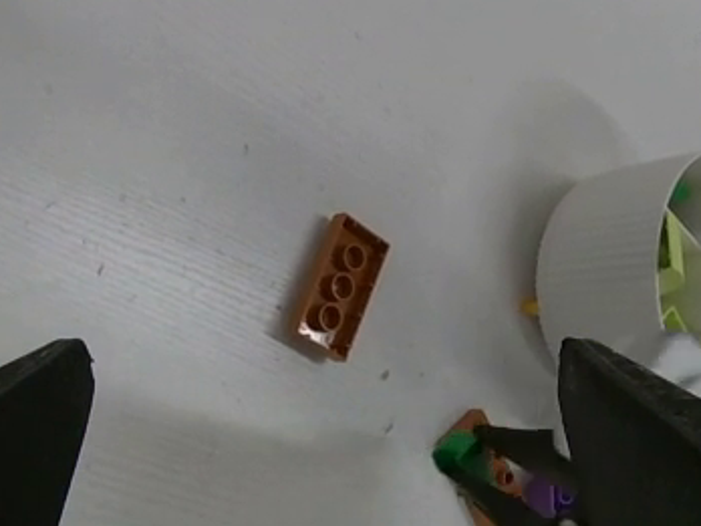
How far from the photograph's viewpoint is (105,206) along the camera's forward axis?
317 millimetres

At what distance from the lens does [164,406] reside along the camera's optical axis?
0.326m

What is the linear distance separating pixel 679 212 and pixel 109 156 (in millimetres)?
337

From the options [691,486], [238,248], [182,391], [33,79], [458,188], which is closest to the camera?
[691,486]

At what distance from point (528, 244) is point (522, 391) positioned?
8.7 cm

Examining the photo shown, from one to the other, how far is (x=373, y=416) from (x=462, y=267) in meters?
0.100

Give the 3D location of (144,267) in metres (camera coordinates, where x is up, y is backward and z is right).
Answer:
(-0.002, -0.325, -0.085)

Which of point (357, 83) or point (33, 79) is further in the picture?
point (357, 83)

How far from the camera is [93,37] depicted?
32.0 cm

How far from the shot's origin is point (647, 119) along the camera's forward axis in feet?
1.837

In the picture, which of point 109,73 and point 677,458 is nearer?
point 677,458

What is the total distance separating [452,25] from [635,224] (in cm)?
15.1

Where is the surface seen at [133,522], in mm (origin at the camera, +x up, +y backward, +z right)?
(-104, -314, -87)

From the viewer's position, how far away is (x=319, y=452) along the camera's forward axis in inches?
14.57

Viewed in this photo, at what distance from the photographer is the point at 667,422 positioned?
9.9 centimetres

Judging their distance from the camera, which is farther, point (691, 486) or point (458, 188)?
point (458, 188)

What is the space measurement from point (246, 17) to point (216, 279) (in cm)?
12.2

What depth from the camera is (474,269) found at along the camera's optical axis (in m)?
0.442

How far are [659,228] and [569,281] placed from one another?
0.058 meters

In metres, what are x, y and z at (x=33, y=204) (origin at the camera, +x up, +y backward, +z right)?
(0.022, -0.300, -0.121)

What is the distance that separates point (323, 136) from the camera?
38.6 cm

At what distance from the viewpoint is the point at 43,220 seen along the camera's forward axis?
0.990 ft

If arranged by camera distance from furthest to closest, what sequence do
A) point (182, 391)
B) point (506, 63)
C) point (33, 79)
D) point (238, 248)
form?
1. point (506, 63)
2. point (238, 248)
3. point (182, 391)
4. point (33, 79)
